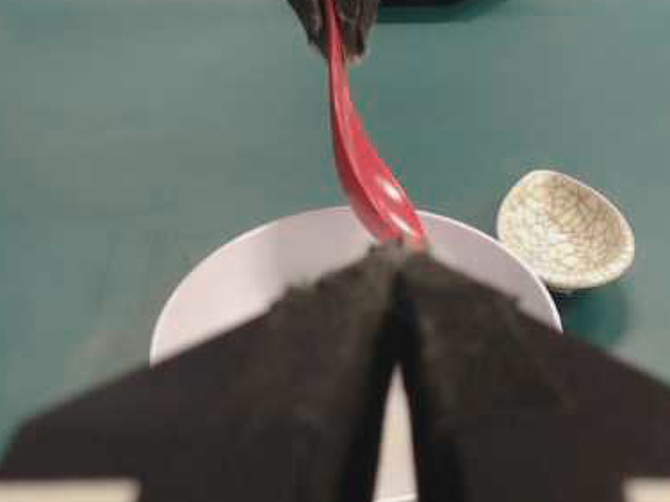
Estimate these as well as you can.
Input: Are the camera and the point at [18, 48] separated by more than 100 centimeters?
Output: Nope
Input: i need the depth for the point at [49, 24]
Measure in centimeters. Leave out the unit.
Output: 74.5
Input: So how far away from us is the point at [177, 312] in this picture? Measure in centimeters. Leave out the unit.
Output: 44.4
